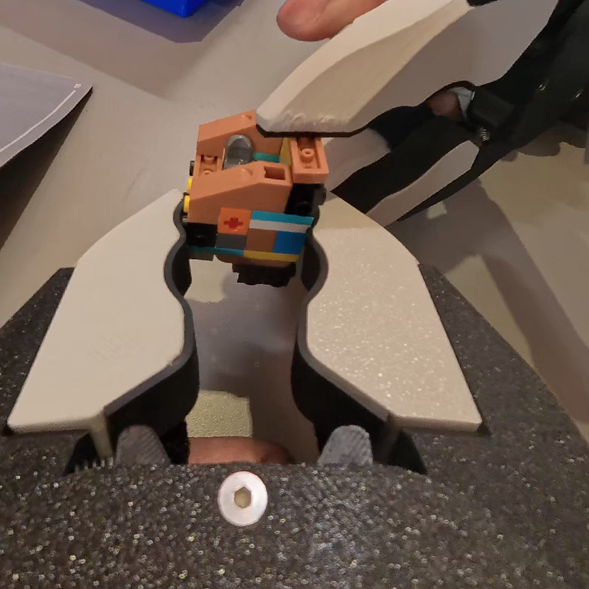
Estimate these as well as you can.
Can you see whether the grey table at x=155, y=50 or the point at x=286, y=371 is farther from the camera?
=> For the grey table at x=155, y=50 versus the point at x=286, y=371, the deeper object is the grey table at x=155, y=50.
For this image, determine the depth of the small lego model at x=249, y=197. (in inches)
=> The small lego model at x=249, y=197 appears at a camera distance of 3.8 in.
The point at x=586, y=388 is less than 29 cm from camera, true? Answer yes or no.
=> Yes.
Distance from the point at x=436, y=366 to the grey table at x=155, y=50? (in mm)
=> In the real scene, the grey table at x=155, y=50 and the point at x=436, y=366 are separated by 268 mm, point to point.
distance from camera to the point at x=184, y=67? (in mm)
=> Measured from the camera, the point at x=184, y=67 is 240 mm away.
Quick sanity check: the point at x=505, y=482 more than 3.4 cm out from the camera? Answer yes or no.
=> Yes.
